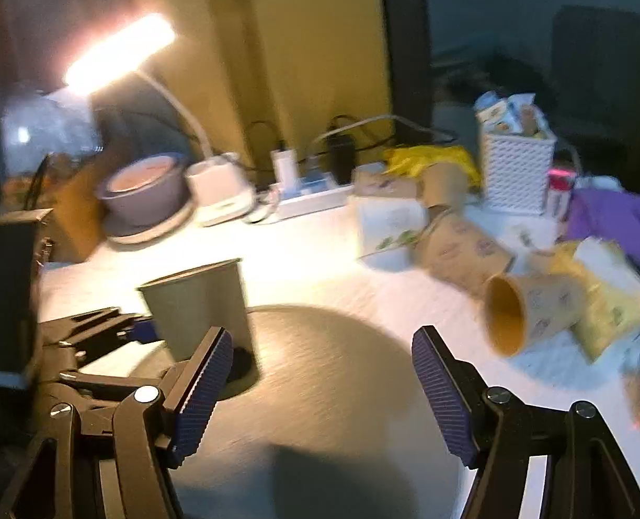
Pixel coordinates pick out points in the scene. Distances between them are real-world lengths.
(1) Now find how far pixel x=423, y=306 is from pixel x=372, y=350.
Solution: Approx. 7.4 centimeters.
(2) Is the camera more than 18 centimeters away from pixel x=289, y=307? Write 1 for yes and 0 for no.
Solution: 1
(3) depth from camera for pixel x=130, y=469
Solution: Approx. 4.9 centimeters.
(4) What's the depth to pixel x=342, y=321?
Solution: Approx. 31.2 centimeters.
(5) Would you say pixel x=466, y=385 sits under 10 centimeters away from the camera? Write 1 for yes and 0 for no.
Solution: 1
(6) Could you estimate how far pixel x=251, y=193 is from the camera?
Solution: Approx. 51.5 centimeters.
